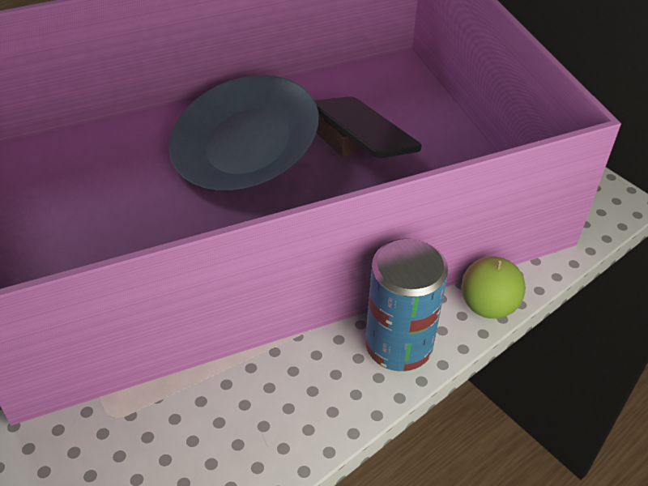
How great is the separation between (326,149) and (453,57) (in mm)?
203

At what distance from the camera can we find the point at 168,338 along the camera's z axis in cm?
73.1

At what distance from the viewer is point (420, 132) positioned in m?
1.009

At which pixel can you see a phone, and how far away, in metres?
[367,127], 0.942 metres

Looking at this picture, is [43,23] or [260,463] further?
[43,23]

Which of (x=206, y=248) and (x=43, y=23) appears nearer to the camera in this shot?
(x=206, y=248)

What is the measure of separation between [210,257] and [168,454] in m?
0.183

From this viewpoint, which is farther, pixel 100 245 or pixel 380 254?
pixel 100 245

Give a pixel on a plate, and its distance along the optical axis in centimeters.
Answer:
[243, 132], 97.7 centimeters

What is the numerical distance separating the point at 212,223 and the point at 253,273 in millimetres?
202

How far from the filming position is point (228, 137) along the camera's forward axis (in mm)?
978

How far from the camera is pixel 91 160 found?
96.6 cm

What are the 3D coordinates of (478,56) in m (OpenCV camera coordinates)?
(0.182, -0.221, 0.965)

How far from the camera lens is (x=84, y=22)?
0.917 metres

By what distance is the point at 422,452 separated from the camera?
67.18 inches

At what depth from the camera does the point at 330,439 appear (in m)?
0.727

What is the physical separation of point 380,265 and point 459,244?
0.130 meters

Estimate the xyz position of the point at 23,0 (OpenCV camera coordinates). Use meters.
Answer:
(-1.052, -0.848, 2.853)

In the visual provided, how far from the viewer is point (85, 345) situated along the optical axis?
69.4 centimetres
